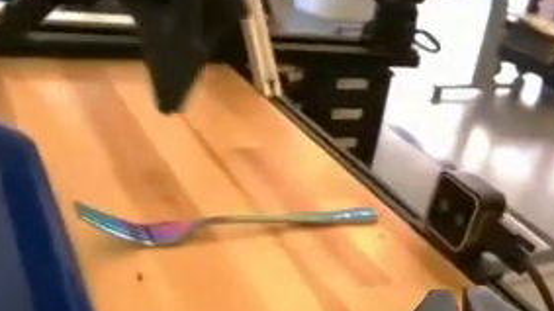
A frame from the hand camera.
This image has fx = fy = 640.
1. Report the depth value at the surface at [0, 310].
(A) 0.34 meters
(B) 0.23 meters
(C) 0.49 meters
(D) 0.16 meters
A
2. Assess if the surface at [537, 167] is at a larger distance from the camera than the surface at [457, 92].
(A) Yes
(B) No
B
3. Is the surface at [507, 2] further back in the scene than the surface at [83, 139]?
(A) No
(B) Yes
B
